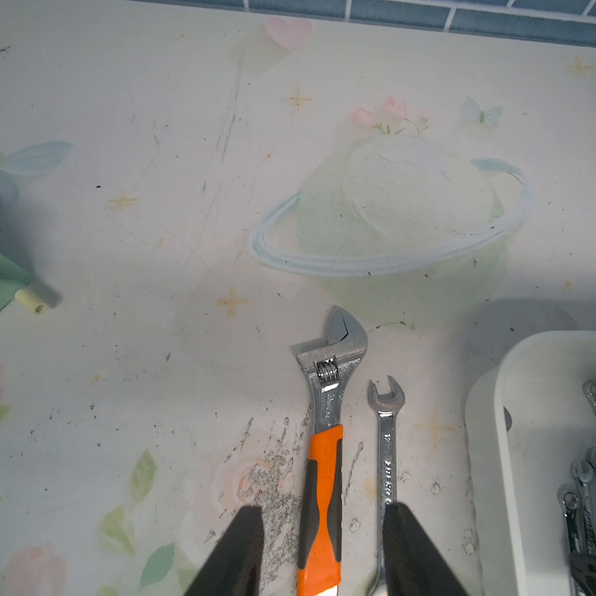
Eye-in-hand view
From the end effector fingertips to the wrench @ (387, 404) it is 166 mm.
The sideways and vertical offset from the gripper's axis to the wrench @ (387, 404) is 49 mm to the right and 82 mm down.
